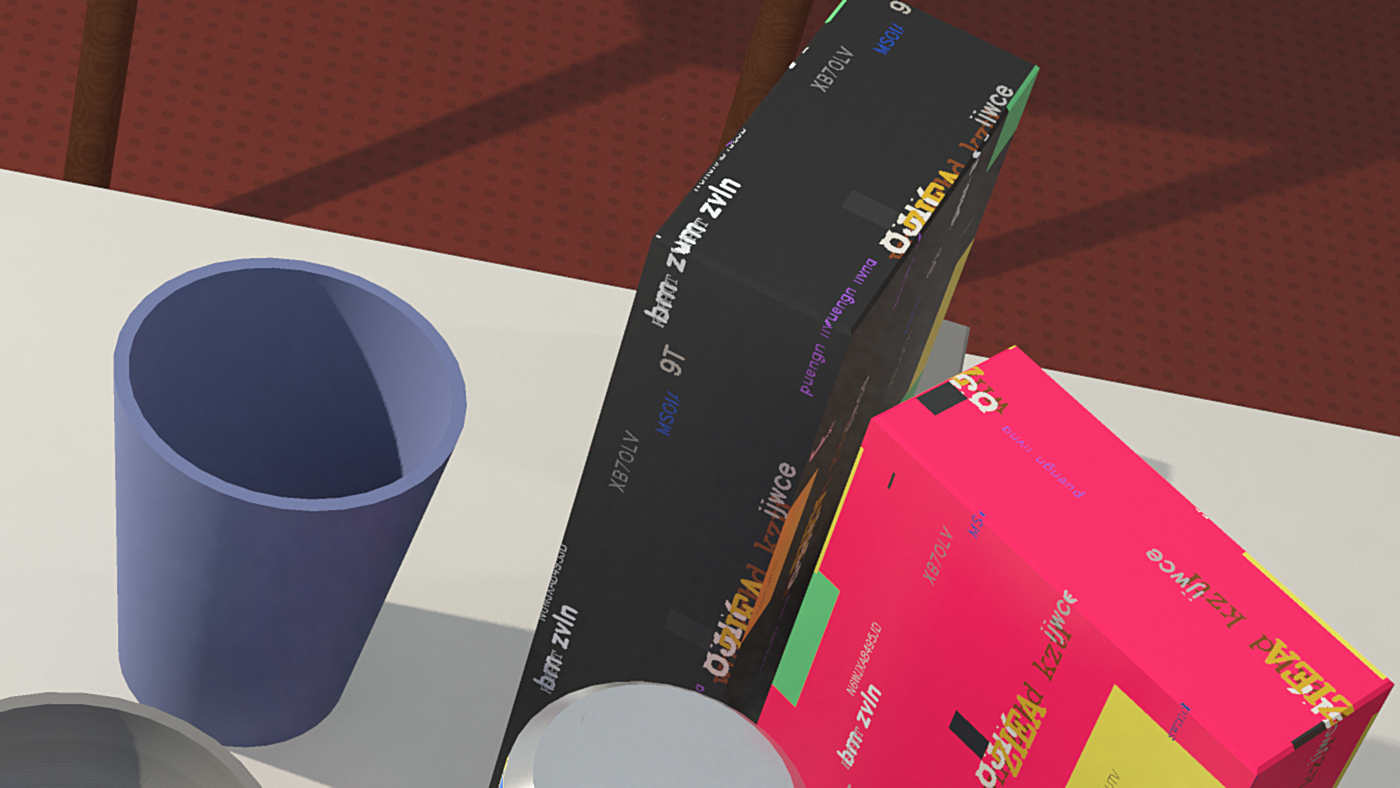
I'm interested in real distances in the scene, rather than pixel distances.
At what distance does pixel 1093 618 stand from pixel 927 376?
25.1 cm

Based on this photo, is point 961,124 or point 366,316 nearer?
point 961,124

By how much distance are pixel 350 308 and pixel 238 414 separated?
3.7 cm

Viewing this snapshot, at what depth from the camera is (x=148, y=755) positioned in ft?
2.313

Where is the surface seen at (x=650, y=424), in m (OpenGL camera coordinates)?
(-0.009, -0.006, -0.644)

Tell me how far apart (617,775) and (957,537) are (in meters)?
0.070

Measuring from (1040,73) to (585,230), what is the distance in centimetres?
41.4

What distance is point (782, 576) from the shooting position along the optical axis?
2.223 feet

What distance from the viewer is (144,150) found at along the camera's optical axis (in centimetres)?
223.3

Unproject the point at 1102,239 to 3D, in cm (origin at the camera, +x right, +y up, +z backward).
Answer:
(27.5, 10.6, -239.2)

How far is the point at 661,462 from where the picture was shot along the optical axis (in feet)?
2.127

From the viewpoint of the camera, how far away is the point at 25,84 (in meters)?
2.252

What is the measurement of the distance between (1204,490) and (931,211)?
0.809 feet

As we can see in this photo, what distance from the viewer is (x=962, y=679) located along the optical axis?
0.605 metres

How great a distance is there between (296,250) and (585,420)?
84 mm

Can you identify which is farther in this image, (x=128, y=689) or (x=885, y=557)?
(x=128, y=689)

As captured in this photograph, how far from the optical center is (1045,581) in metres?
0.580

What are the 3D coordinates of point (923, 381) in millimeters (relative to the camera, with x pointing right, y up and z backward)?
(52, 3, -821)

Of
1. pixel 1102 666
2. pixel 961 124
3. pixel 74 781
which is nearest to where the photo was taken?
pixel 1102 666

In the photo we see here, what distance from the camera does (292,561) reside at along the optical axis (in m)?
0.686

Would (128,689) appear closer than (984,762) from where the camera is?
No

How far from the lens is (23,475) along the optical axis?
77.9 cm

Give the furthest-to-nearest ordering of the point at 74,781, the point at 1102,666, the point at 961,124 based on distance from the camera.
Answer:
the point at 74,781 > the point at 961,124 > the point at 1102,666
